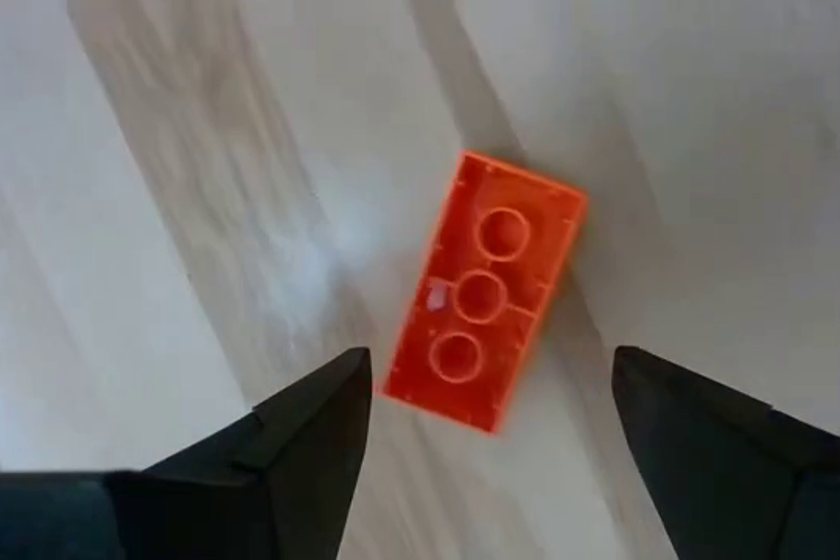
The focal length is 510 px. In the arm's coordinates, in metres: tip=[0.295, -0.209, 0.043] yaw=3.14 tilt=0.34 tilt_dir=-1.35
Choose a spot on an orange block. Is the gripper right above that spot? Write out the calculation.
Orange block: at (484, 288)
Going straight down, the gripper lands at: (491, 362)
Offset right in the picture ≈ -0.002 m
Offset up in the picture ≈ 0.018 m
Picture right, in the arm's axes = (cos(yaw), sin(yaw)) = (cos(3.14), sin(3.14)) = (-1.000, 0.002)
Picture up, in the arm's axes = (-sin(yaw), cos(yaw)) = (-0.002, -1.000)
Move = offset right × picture right + offset up × picture up = -0.002 × (-1.000, 0.002) + 0.018 × (-0.002, -1.000) = (0.002, -0.018) m
New position = tip + move = (0.295, -0.209) + (0.002, -0.018) = (0.297, -0.227) m
Distance to move = √(0.002² + (-0.018)²) = 0.018 m
Lined up (within 0.02 m)? 0.018 < 0.02, so yes
